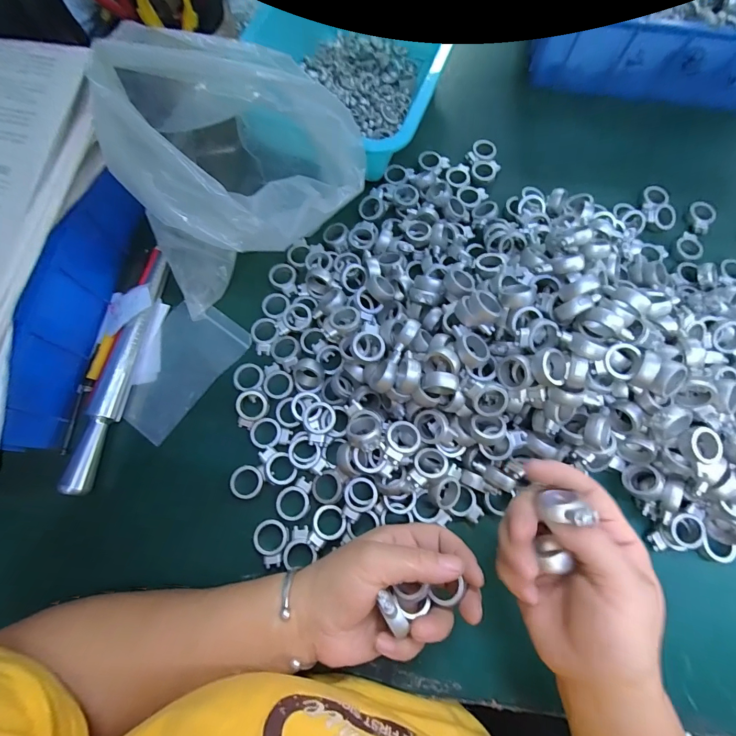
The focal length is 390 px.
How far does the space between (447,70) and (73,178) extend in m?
0.43

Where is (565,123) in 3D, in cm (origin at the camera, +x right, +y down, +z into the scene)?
(23.6, -29.2, 46.2)

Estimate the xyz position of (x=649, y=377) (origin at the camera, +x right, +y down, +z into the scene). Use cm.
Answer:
(19.4, 0.6, 26.6)

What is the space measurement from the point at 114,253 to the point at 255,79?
0.662ft

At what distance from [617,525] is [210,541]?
0.29 meters

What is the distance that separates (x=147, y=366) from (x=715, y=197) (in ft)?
1.98

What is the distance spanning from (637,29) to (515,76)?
0.403ft

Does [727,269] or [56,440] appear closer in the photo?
[56,440]

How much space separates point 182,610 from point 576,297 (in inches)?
13.48

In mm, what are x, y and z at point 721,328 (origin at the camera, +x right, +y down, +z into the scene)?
(288, -32, 316)

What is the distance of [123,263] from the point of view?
37.0 centimetres

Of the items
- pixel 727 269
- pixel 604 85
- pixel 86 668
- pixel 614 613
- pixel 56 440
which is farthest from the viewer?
pixel 604 85

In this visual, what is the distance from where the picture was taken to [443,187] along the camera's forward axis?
386mm

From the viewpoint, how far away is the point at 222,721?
180 mm

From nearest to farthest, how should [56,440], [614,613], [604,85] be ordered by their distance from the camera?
[614,613], [56,440], [604,85]

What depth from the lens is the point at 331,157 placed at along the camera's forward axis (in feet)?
1.07

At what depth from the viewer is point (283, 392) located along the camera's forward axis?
13.28 inches

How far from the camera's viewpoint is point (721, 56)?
1.341 ft

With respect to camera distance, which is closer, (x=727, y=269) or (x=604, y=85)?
(x=727, y=269)

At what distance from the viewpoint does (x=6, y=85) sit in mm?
263

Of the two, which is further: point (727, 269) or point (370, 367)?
point (727, 269)

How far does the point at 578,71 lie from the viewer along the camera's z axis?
1.444 ft

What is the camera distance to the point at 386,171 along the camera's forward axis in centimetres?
40.9
